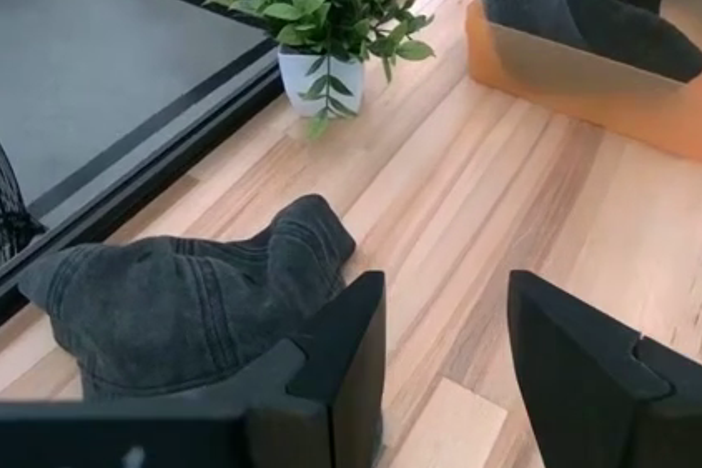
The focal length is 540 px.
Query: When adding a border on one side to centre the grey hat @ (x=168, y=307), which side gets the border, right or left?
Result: Left.
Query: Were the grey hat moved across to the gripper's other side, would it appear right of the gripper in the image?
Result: Yes.
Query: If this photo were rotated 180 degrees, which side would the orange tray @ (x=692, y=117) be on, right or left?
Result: Left.
